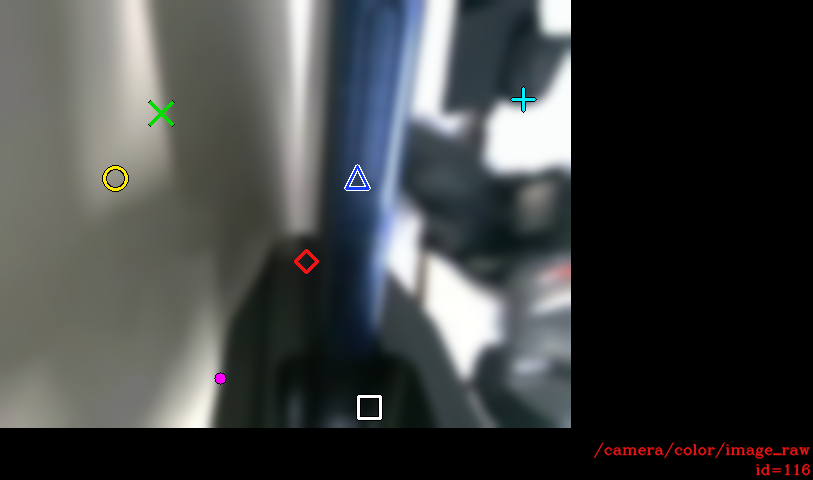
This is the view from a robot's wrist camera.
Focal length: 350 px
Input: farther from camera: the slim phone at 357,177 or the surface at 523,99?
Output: the surface at 523,99
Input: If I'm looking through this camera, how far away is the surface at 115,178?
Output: about 7.2 cm
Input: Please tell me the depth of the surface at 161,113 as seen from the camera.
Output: about 8.0 cm
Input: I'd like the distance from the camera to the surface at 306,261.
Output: about 7.5 cm
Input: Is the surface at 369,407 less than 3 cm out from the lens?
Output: no
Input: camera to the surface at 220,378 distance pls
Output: about 5.6 cm
